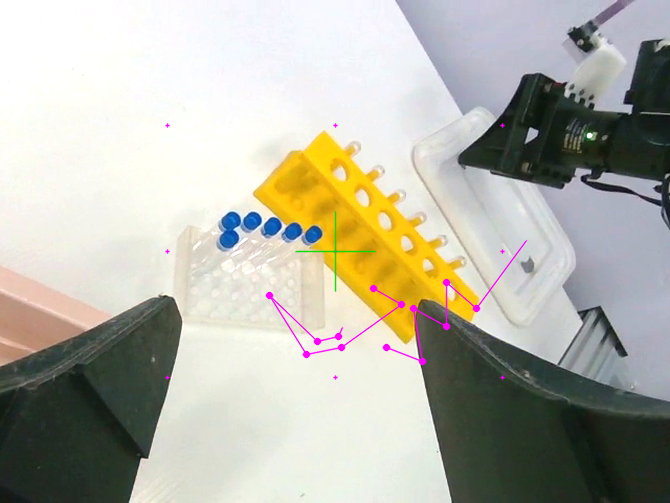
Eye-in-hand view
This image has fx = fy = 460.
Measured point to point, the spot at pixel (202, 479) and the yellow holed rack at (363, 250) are 270 millimeters apart.
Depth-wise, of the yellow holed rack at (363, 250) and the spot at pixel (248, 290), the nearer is the spot at pixel (248, 290).
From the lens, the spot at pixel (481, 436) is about 91 millimeters away.
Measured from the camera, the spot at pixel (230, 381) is 386 millimeters away.
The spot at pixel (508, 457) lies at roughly 78 millimeters from the camera.
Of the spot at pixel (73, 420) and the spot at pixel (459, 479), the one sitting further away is the spot at pixel (459, 479).
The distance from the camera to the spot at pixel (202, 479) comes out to 350 millimeters.
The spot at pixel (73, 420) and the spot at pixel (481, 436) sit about 79 millimeters from each other.
